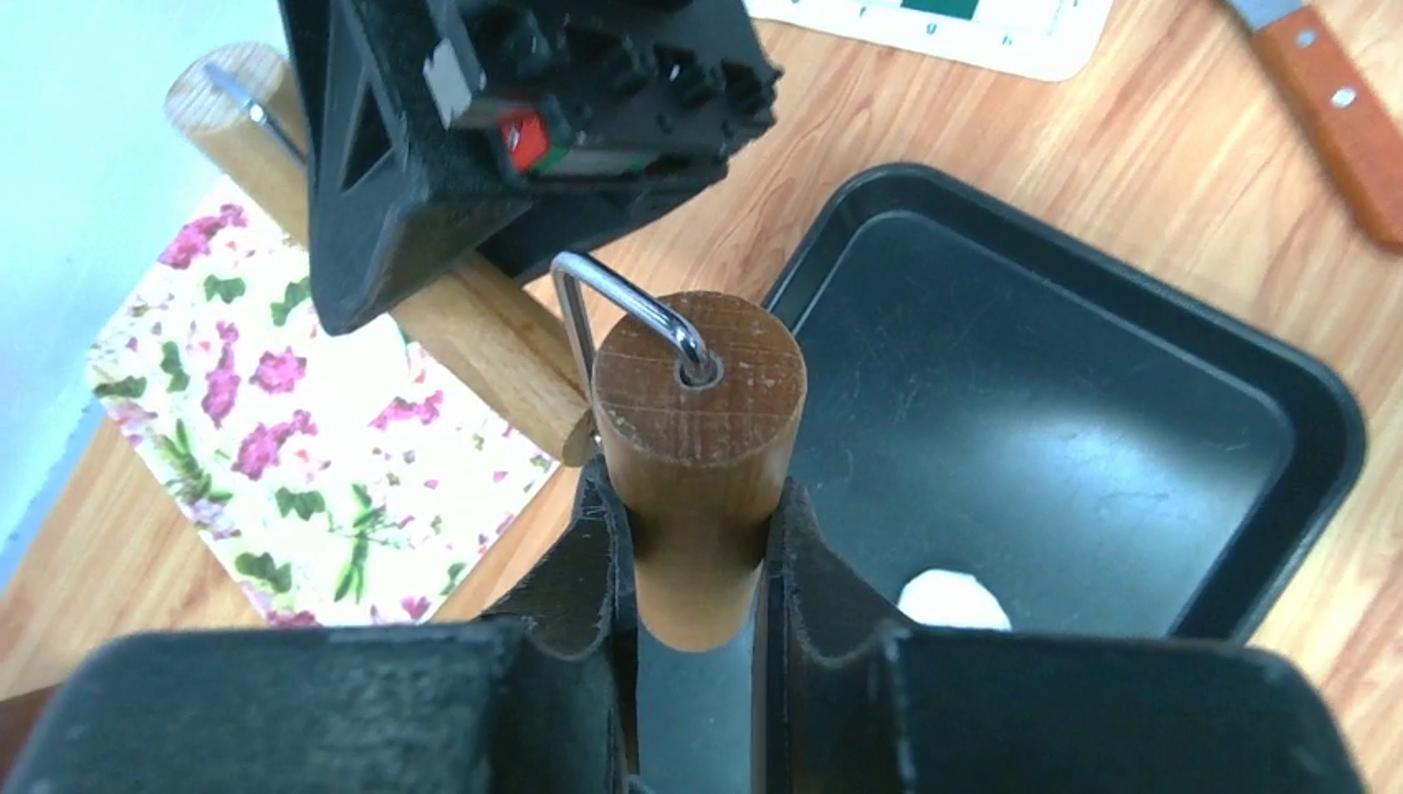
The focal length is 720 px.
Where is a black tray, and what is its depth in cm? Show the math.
Pixel: (1069, 442)
Edges: (969, 571), (1123, 266)
Size in the image = sqrt((1123 - 969)^2 + (571 - 266)^2) = 342 px
True size ≈ 14.9 cm
Distance from the camera = focal length * true size / size in the image = 720 * 14.9 / 342 = 31.4 cm
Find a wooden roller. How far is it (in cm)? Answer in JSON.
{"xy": [699, 442], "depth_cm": 9.4}
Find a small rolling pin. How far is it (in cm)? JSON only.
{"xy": [480, 323], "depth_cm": 16.2}
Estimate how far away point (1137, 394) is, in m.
0.316
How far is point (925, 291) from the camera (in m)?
0.344
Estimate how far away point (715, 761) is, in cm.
34.5
